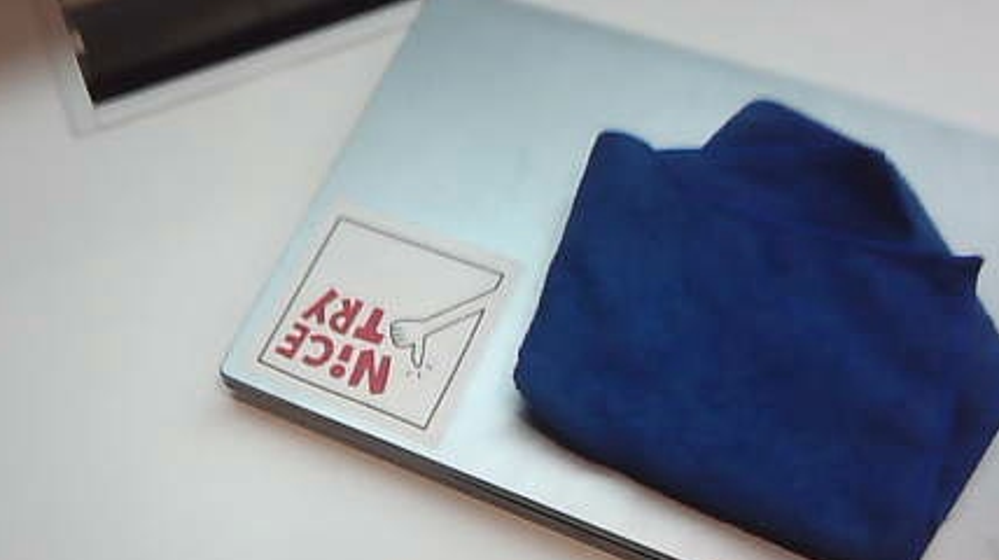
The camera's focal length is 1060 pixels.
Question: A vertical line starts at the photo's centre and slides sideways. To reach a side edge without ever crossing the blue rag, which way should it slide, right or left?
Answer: Left.

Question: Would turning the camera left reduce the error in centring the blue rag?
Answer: No.

